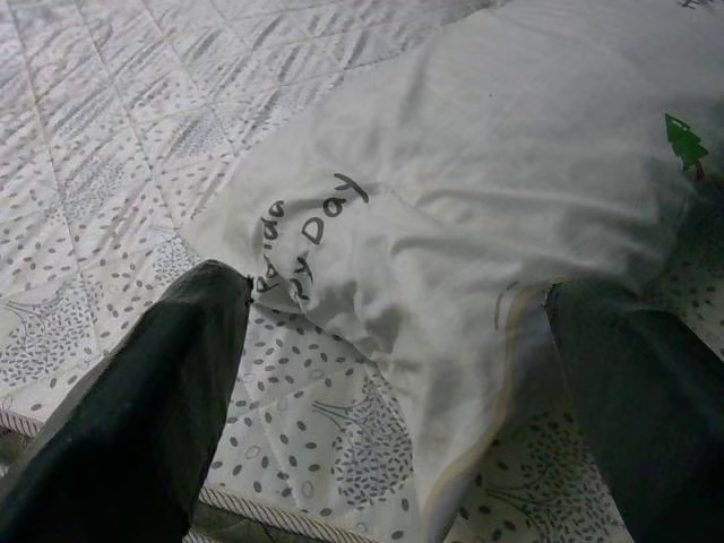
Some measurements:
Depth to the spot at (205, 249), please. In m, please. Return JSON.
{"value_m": 0.441}

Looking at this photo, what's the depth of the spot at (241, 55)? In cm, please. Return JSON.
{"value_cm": 63.4}

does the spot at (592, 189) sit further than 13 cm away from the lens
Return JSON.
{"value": true}

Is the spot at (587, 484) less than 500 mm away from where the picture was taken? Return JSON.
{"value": true}

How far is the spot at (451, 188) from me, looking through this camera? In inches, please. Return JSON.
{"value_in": 12.0}

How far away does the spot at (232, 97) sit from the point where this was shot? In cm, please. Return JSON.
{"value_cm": 58.1}

